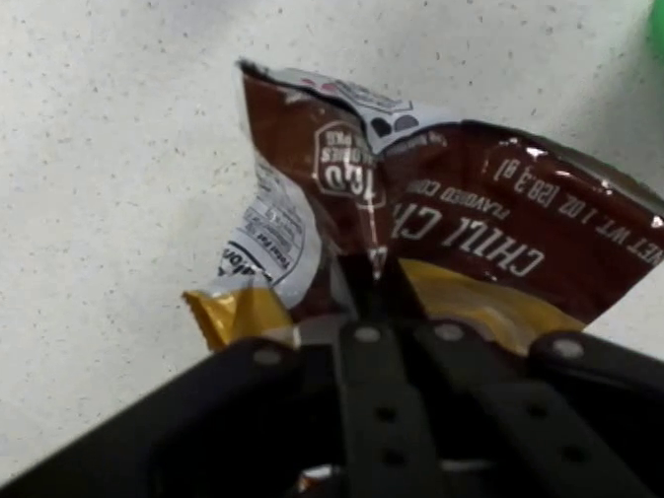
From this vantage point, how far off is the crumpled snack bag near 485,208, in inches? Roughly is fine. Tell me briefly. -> Looking through the camera, the crumpled snack bag near 485,208 is about 7 inches away.
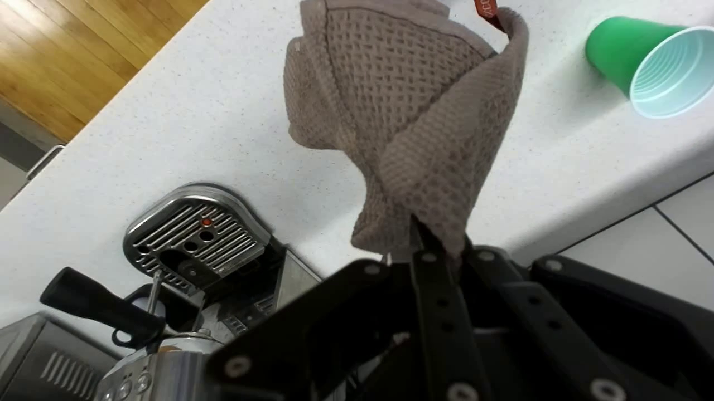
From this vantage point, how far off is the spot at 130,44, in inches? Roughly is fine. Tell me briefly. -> Looking through the camera, the spot at 130,44 is about 49 inches away.
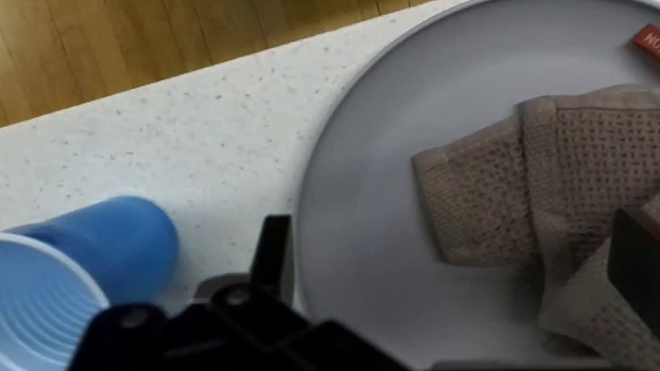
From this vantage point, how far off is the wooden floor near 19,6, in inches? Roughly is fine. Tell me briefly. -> Looking through the camera, the wooden floor near 19,6 is about 47 inches away.
